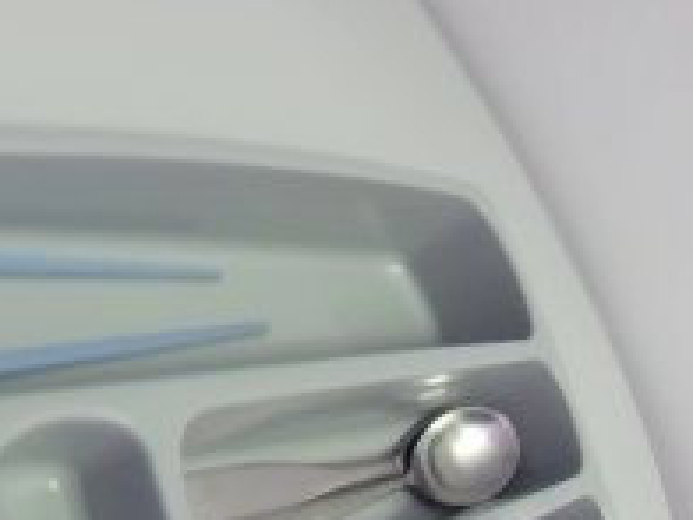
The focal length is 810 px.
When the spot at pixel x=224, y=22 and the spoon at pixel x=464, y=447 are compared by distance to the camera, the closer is the spoon at pixel x=464, y=447.
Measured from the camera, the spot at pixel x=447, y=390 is 34.2 centimeters away.
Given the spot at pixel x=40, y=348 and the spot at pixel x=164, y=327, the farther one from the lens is the spot at pixel x=164, y=327.
